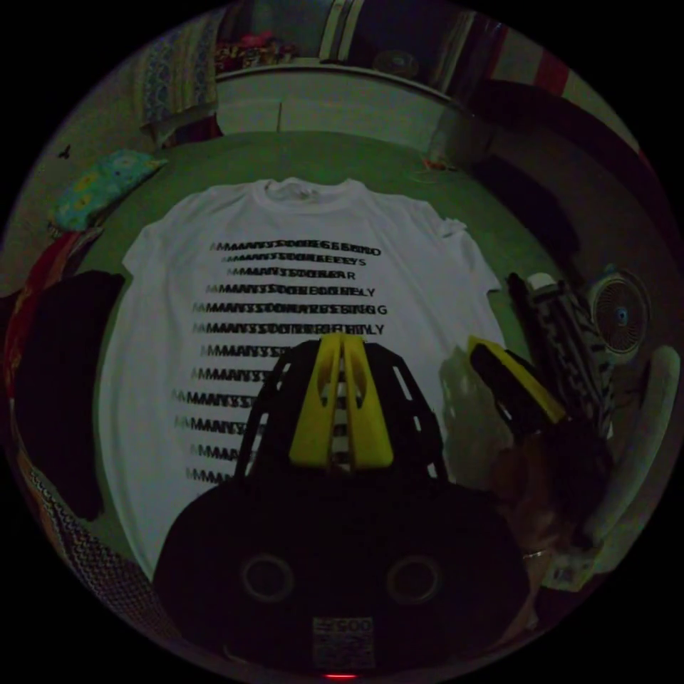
Operator: Based on this photo, what's the distance between the point at (176,301) and the point at (248,395) (cm)? Answer in JSON.
Robot: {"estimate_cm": 19.6}
Operator: From the camera, how far is the point at (248,395) (cm)? Answer in JSON.
Robot: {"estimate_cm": 22.2}
Operator: Where along the depth axis is the point at (170,320), counting from the camera (cm)? Answer in JSON.
Robot: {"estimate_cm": 22.9}
Operator: When you look at this photo, can you tell me which of the two, the point at (176,301) or the point at (302,244), is positioned farther away from the camera that took it? Answer in JSON.
Robot: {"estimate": "point at (302,244)"}
Operator: At what distance from the camera does the point at (245,241) appear (cm)? Answer in JSON.
Robot: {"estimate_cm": 30.9}
Operator: What's the depth to the point at (189,346) (cm)? Answer in JSON.
Robot: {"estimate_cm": 22.9}
